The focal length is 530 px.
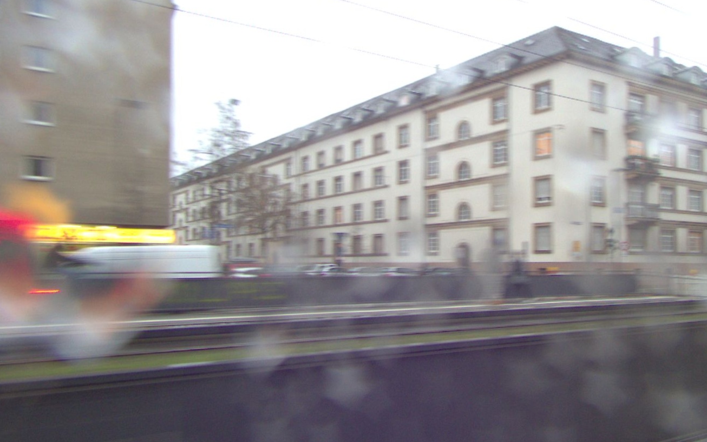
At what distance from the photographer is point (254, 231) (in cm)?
6526

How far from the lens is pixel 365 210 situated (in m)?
53.4

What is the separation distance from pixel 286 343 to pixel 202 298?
3.83m

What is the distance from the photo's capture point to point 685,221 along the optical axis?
40.5 metres

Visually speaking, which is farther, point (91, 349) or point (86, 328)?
point (91, 349)

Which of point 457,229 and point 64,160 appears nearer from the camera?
point 64,160

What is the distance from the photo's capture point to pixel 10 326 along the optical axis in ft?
33.3

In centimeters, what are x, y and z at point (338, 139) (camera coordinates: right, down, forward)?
(-154, -835, 5801)

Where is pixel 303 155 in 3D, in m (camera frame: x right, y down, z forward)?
(-5.73, -7.49, 64.40)

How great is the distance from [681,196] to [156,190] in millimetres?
37937

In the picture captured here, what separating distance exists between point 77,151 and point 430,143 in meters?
26.6

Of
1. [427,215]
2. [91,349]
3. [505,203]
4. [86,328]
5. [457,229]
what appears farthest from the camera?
[427,215]

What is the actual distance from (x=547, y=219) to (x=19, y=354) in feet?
103

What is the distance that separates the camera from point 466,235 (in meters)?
41.8

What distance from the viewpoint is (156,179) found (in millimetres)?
31327

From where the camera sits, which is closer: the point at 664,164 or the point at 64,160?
the point at 64,160

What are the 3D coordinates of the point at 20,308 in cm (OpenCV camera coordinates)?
(-680, 174, 1141)

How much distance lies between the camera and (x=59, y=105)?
29.5 m

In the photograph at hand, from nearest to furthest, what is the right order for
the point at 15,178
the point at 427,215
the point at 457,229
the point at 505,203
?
the point at 15,178 → the point at 505,203 → the point at 457,229 → the point at 427,215

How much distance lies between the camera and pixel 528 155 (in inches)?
1469

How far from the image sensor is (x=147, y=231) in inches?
1223

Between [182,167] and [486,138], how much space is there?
2230 centimetres

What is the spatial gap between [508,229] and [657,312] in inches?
948
